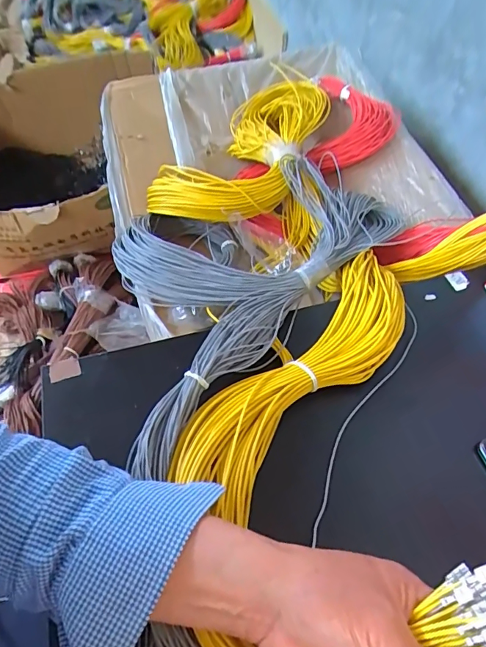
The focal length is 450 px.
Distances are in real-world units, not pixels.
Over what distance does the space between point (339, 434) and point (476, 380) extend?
15.4 cm

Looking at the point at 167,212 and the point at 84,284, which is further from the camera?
the point at 84,284

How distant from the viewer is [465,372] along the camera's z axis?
437 millimetres

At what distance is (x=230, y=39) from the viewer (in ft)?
5.420

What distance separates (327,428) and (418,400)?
0.090 meters

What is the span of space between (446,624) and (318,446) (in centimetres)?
16.2

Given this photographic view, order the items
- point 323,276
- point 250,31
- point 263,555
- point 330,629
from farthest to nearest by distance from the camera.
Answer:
point 250,31
point 323,276
point 263,555
point 330,629

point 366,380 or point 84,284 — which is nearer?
point 366,380

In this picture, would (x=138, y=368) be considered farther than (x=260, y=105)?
No

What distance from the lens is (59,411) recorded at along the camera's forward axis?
41.6cm

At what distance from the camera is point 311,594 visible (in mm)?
247

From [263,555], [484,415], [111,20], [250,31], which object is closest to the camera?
[263,555]

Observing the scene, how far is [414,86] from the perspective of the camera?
907 millimetres

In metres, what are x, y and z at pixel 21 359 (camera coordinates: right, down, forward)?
(-0.455, 0.075, 0.919)

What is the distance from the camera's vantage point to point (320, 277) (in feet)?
1.628

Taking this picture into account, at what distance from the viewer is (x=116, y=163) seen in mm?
661

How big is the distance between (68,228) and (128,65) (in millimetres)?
498

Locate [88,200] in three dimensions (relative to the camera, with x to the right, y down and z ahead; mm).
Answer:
(-315, -251, 911)

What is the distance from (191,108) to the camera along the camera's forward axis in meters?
0.804

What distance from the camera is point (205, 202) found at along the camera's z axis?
54.7 centimetres

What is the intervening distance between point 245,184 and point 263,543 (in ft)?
1.389

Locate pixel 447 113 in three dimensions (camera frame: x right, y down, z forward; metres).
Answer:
(0.361, -0.371, 0.788)

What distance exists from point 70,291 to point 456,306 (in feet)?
2.742
